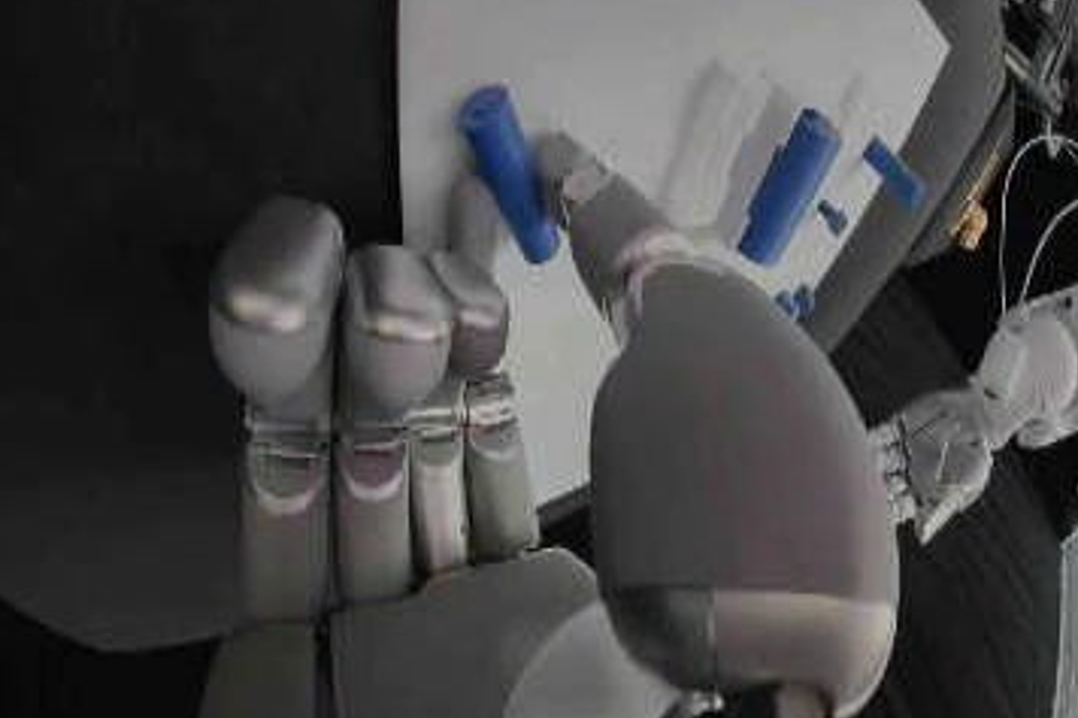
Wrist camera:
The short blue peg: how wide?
around 18 mm
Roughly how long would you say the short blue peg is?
around 52 mm
